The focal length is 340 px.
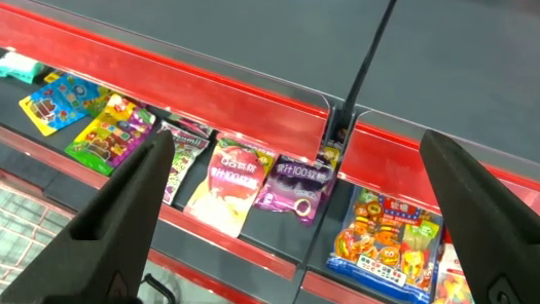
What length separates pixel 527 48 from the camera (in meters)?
0.22

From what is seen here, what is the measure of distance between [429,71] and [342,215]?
42.3cm

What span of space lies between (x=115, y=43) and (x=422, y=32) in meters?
0.22

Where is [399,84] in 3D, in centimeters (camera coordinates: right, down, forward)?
(7.9, -4.1, 20.5)

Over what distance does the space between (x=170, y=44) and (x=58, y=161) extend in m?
0.60

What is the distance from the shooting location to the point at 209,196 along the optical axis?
0.62m

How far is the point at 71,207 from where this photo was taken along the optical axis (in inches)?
41.69

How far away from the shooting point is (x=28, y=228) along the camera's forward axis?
3.637ft

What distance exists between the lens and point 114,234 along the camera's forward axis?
7.5cm

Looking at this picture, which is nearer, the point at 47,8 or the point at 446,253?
the point at 47,8

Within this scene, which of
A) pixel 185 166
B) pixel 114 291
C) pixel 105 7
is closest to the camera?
pixel 114 291

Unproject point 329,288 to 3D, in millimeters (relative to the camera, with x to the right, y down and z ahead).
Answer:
(97, 226, 550)

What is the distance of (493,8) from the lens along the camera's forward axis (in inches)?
9.76

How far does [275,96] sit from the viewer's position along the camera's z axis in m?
0.21

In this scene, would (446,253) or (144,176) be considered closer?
(144,176)

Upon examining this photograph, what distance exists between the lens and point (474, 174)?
9.8 cm

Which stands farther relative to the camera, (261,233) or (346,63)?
(261,233)

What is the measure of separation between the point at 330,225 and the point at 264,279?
0.36 metres

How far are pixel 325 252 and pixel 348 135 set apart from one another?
0.40 m

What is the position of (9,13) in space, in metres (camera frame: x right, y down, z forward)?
(-0.209, -0.111, 0.264)

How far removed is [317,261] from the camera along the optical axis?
0.55 m

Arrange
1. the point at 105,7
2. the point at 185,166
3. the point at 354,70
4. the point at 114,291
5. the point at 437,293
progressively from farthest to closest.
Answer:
the point at 185,166, the point at 437,293, the point at 105,7, the point at 354,70, the point at 114,291

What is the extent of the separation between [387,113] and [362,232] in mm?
400
